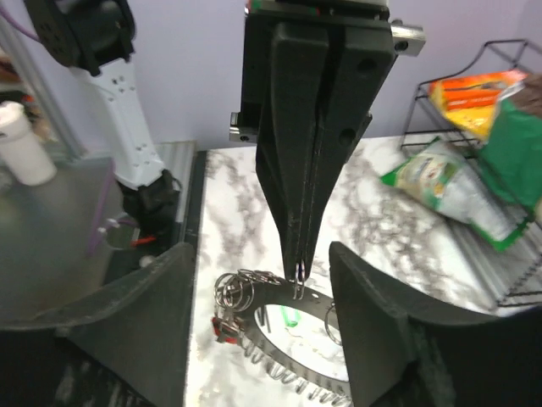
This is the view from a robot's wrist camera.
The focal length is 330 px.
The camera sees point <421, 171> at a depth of 0.64 metres.
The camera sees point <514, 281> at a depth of 0.55 metres.
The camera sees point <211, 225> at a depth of 0.67 metres.
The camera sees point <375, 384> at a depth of 0.08 metres.
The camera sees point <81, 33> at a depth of 0.37 metres.
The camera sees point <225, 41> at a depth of 0.70 metres.
